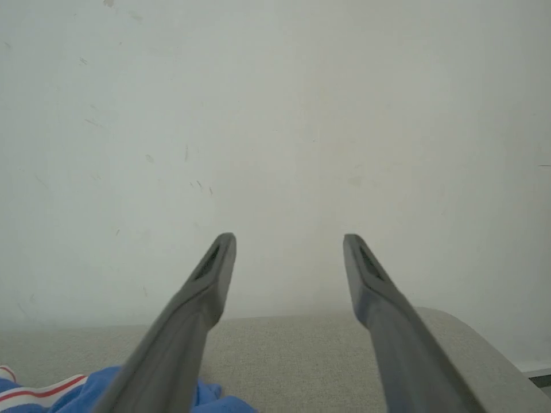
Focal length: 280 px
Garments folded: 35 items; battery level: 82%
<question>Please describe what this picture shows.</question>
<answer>Two grey gripper fingers extend over a greyish-beige surface where a blue cloth with red and white stripes lies at the lower left, in front of a scuffed pale wall.</answer>
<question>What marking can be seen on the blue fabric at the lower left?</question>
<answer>Red and white stripes</answer>
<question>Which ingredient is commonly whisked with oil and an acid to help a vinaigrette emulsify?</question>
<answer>Mustard</answer>
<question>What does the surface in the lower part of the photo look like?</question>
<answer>Greyish-beige with a fine speckled texture</answer>
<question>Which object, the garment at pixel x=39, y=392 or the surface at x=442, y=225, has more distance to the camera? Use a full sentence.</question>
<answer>From the camera's viewpoint, the farther of the garment at pixel x=39, y=392 and the surface at x=442, y=225 is the surface at x=442, y=225.</answer>
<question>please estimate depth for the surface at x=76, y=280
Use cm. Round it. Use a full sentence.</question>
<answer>Looking through the camera, the surface at x=76, y=280 is about 56 cm away.</answer>
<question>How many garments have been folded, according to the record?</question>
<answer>35 items</answer>
